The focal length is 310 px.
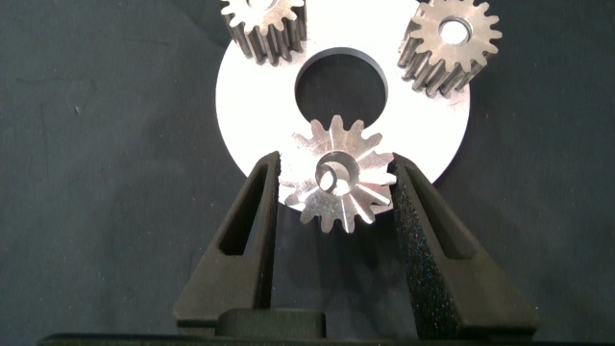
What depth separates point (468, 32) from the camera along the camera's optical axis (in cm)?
15.1

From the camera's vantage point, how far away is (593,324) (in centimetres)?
15.9

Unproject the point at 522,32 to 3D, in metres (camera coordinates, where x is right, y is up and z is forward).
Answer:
(0.129, 0.084, 0.185)

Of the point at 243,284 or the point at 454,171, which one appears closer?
the point at 243,284

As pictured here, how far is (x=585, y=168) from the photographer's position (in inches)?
6.72

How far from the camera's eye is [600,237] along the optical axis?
16.5 cm

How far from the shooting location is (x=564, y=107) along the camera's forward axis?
177mm

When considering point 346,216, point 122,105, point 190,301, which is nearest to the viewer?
point 190,301

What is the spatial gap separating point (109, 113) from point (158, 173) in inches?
1.89

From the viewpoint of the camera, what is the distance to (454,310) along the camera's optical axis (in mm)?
67

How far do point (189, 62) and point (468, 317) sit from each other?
18.6 centimetres

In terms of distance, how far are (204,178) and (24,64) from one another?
0.440ft

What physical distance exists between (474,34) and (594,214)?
118mm

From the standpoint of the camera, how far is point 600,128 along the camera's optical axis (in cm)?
17.4

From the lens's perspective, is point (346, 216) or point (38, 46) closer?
point (346, 216)

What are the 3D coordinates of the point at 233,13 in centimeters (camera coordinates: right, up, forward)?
(-3.7, 7.9, 15.5)

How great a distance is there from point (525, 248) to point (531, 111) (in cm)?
7.7

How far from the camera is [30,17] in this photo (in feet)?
0.636

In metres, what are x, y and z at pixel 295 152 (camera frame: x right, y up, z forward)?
(-0.004, 0.007, 0.110)

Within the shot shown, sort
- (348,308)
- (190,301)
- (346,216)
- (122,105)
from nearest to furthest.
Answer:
(190,301) → (346,216) → (348,308) → (122,105)

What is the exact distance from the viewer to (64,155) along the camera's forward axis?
0.178 meters

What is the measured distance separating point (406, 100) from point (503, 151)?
0.061 metres
